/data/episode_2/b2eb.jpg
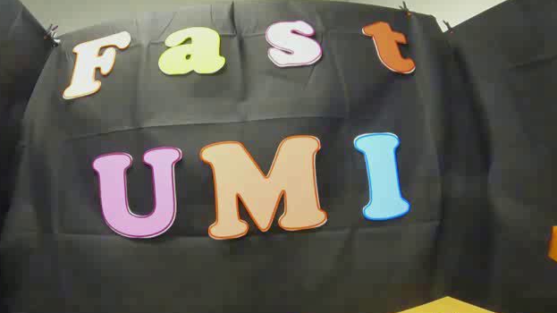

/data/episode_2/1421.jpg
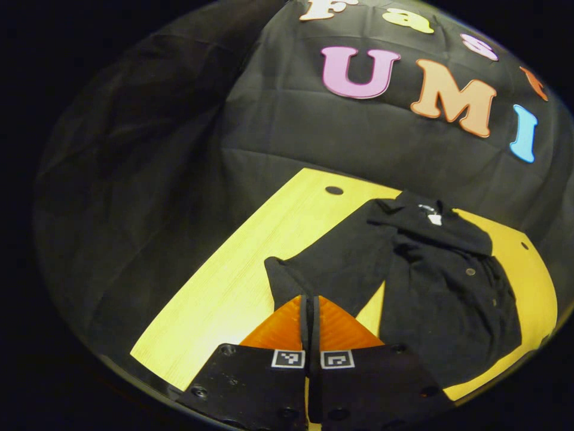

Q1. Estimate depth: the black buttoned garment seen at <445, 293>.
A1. Roughly 0.186 m.

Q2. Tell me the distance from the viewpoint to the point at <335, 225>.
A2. Roughly 0.355 m.

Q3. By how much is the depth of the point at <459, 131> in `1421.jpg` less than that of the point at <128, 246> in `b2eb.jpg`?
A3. 0.296 m.

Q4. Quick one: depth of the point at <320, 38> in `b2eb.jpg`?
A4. Roughly 0.964 m.

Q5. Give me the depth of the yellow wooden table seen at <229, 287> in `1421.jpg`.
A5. Roughly 0.225 m.

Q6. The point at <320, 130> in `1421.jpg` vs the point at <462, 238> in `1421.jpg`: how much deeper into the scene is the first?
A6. Roughly 0.374 m.

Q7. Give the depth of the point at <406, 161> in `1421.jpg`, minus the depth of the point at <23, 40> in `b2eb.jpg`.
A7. -0.157 m.

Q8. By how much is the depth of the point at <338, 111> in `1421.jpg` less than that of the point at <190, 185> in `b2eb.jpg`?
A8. 0.179 m.

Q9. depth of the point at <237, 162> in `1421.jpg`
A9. Roughly 0.836 m.

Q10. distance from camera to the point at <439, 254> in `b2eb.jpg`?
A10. Roughly 0.718 m.

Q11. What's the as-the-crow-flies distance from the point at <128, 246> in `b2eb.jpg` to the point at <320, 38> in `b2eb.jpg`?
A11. Roughly 1.022 m.

